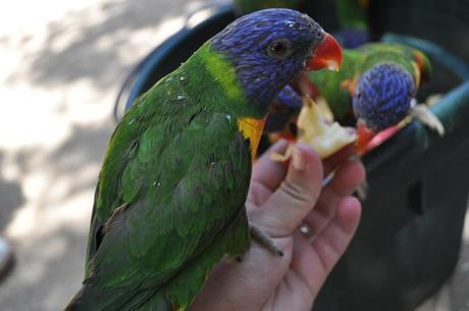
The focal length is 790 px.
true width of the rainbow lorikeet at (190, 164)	76mm.
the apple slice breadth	34mm.
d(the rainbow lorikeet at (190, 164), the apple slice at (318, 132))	120mm.
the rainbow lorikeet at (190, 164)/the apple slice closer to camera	The rainbow lorikeet.
